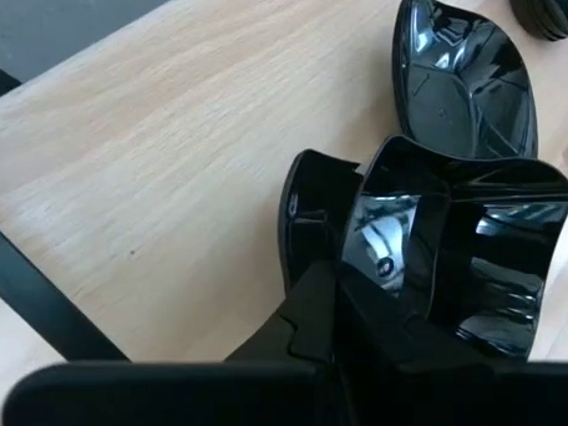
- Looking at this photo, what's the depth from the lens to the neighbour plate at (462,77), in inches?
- 7.6 inches
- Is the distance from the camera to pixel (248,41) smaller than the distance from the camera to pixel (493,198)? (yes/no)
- no
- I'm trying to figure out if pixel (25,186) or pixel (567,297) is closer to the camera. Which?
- pixel (25,186)
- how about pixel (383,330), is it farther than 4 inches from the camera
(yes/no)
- no
